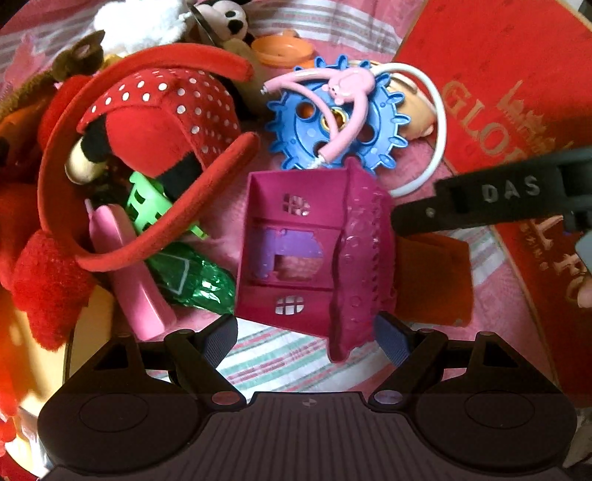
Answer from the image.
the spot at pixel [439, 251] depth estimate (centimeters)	21.8
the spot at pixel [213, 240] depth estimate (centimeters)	20.5
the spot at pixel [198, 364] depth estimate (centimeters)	7.5
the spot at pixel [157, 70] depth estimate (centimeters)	11.4
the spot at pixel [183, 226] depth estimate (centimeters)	10.8
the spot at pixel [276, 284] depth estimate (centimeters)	18.7
